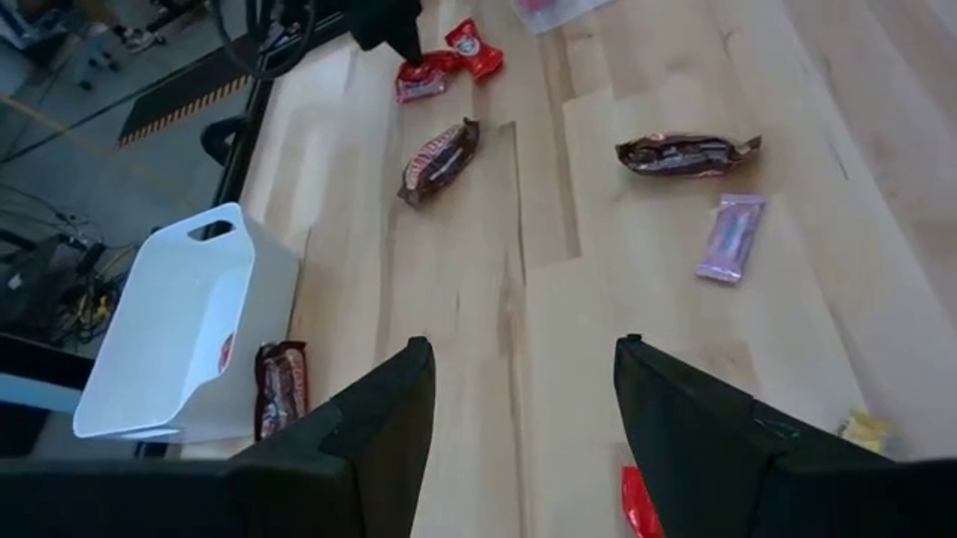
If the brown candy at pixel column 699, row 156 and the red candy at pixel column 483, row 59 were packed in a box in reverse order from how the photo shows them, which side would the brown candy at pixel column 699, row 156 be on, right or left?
left
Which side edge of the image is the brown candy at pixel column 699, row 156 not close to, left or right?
left
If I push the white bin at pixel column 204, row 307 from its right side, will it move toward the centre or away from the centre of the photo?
away from the centre
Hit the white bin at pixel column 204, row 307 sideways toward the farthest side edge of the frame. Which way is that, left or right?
right
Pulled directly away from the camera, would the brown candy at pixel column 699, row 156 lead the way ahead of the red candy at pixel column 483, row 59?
no
